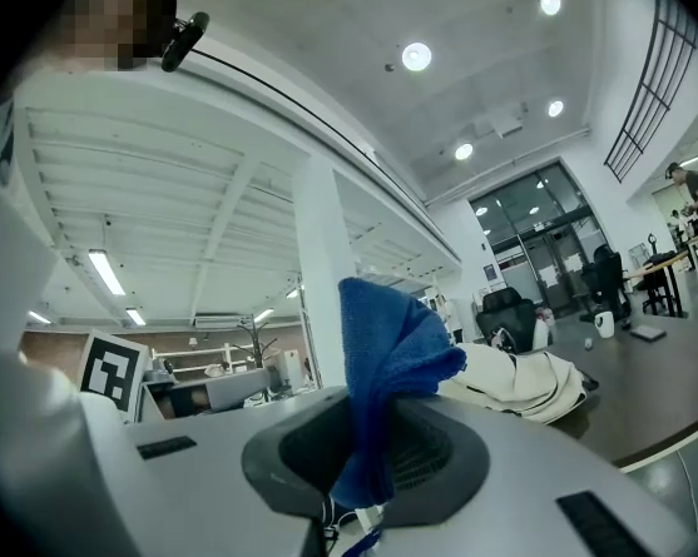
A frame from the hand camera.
Operator: Need depth of the spot at pixel (417, 213) from the camera. Use m. Return JSON.
Robot: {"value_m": 2.73}
Operator: Tell me the depth offset from the spot at pixel (404, 318) to the spot at pixel (354, 158). Use m. Return JSON.
Robot: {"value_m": 1.57}
Operator: Determine whether the spot at pixel (466, 218) is positioned at a distance of less than 8 m from the camera. Return JSON.
Robot: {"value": true}
